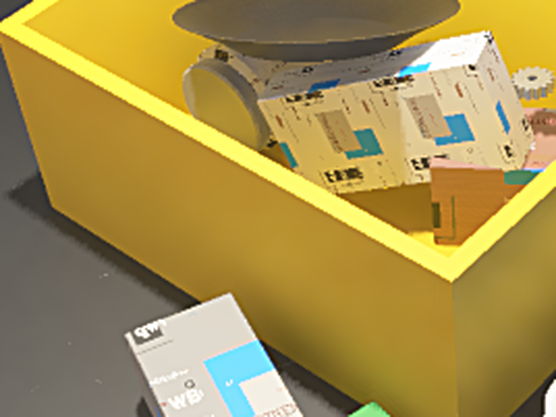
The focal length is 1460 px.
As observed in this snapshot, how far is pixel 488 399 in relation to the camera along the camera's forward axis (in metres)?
0.896

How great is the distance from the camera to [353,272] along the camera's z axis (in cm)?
86.3

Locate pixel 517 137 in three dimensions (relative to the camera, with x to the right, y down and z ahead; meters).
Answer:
(0.161, -0.047, 0.979)

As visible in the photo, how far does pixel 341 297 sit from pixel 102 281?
0.242m

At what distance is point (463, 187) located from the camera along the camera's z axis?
1004mm

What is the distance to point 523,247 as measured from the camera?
2.762 feet

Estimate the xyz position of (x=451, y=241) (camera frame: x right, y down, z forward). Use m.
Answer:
(0.124, 0.024, 1.042)

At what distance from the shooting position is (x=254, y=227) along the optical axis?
3.012ft

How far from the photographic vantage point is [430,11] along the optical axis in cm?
104.9

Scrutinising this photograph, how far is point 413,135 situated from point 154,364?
23.9cm

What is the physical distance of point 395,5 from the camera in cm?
108.6

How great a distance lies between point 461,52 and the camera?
954 mm
